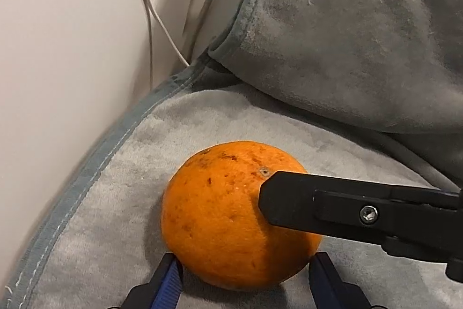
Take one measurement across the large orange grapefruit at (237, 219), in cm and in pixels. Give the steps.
Actual span ≈ 6.4 cm
Edges: (219, 144), (254, 289)
Span in the image = sqrt((254 - 219)^2 + (289 - 144)^2) = 149 px
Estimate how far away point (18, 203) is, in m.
0.093
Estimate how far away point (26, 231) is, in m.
0.103
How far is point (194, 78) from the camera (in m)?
0.223
